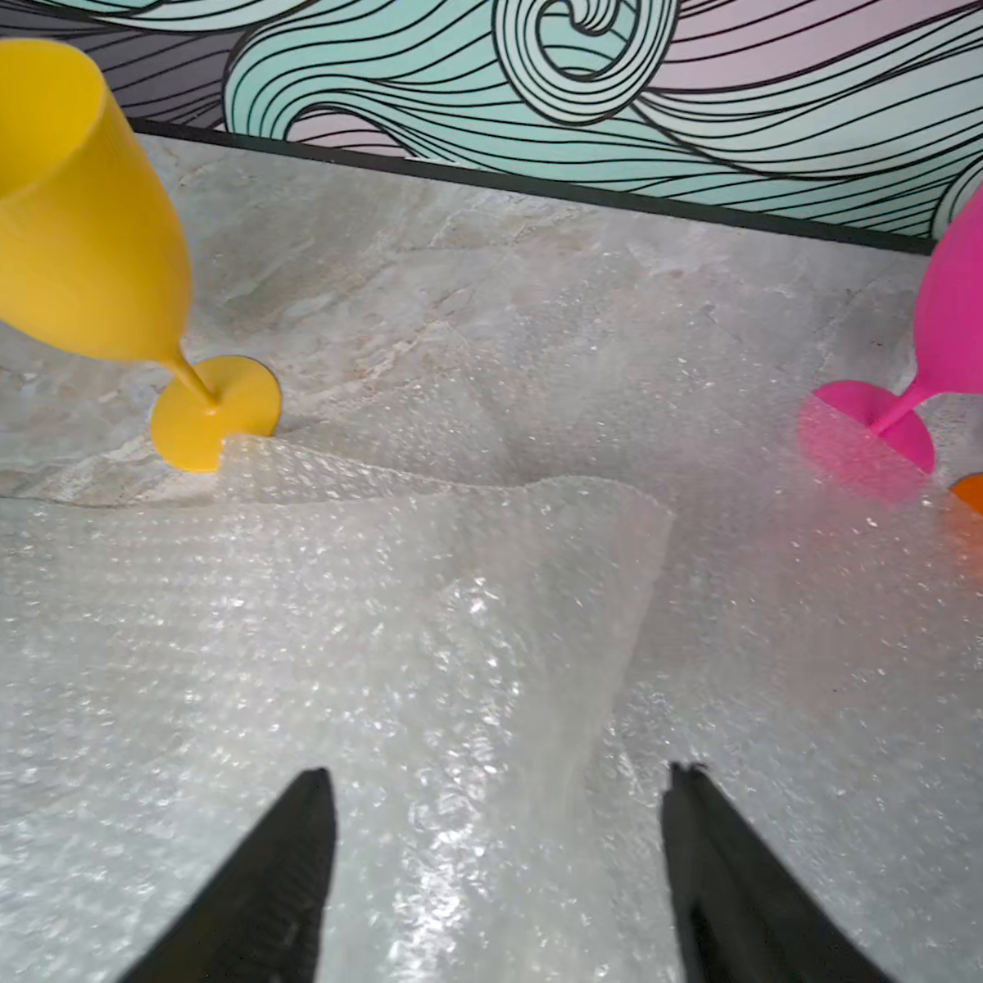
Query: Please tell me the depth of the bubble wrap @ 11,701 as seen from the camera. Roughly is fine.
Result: 0.26 metres
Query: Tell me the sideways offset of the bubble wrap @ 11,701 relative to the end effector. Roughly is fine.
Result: left by 0.22 metres
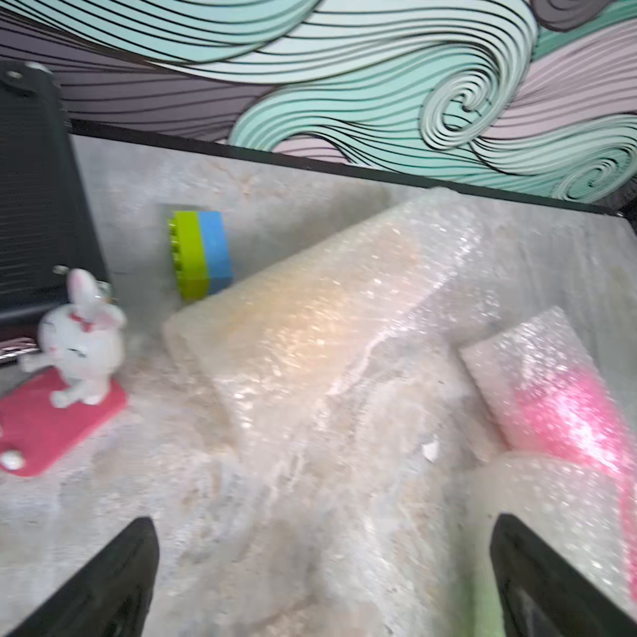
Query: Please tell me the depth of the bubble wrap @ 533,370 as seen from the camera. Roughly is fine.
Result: 0.31 metres
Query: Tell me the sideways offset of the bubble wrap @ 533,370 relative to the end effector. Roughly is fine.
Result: right by 0.18 metres
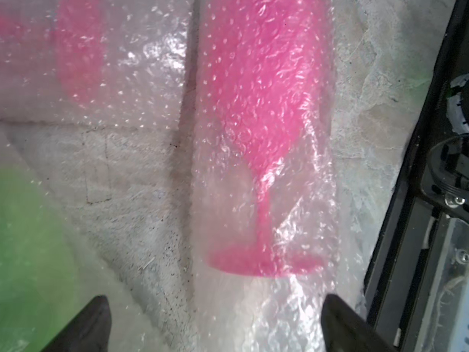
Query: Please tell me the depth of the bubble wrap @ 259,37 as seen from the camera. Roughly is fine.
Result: 0.16 metres
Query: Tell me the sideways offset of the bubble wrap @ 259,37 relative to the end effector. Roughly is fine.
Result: right by 0.03 metres
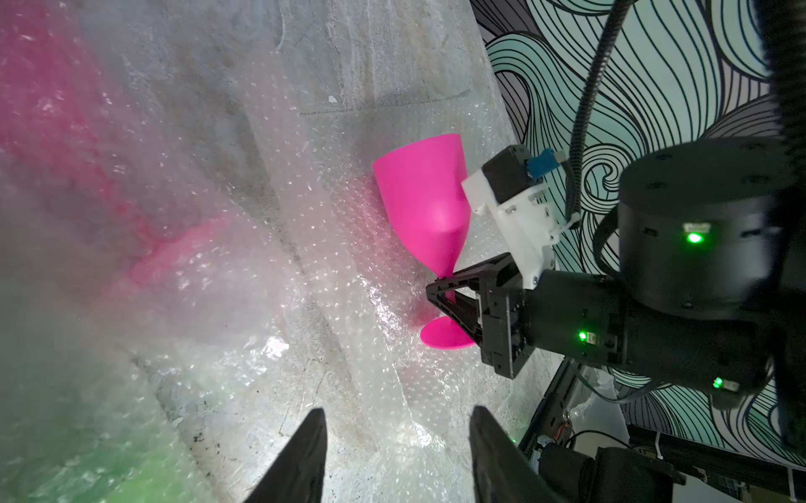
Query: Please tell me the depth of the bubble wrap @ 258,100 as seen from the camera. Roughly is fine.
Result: 0.23 metres
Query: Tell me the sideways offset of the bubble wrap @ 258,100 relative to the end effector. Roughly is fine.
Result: left by 0.11 metres
